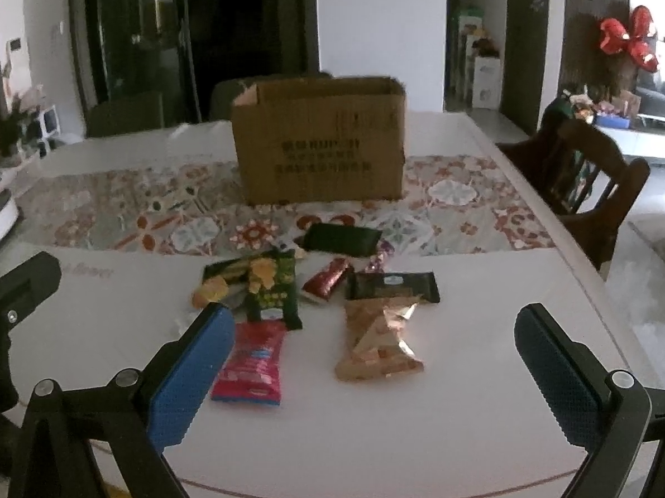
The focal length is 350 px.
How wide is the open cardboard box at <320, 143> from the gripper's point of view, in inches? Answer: approximately 9.0 in
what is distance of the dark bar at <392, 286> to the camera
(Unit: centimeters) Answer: approximately 32.8 cm
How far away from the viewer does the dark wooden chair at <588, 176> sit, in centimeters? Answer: approximately 61.4 cm
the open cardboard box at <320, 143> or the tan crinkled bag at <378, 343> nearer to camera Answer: the tan crinkled bag
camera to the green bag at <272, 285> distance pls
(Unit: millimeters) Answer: approximately 312 mm
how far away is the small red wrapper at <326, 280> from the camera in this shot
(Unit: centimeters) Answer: approximately 32.6 cm
